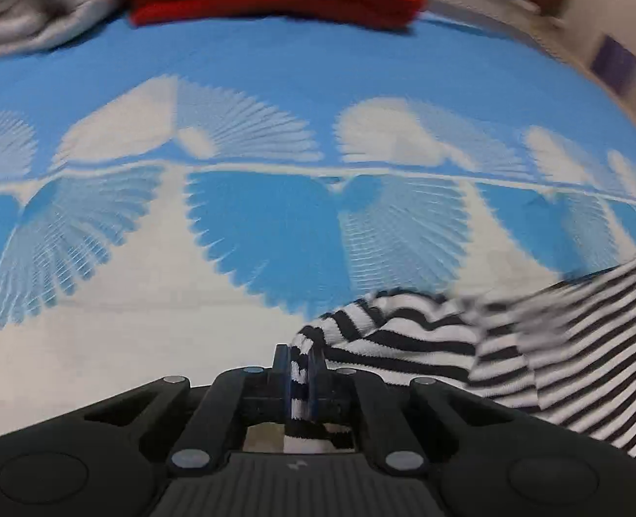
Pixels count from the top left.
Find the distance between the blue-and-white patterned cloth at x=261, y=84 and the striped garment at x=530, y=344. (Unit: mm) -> 368 mm.
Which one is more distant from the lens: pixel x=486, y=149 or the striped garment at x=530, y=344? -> Pixel x=486, y=149.
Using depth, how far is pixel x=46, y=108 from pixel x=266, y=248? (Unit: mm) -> 321 mm.
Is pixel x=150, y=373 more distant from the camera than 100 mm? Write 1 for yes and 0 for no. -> 1
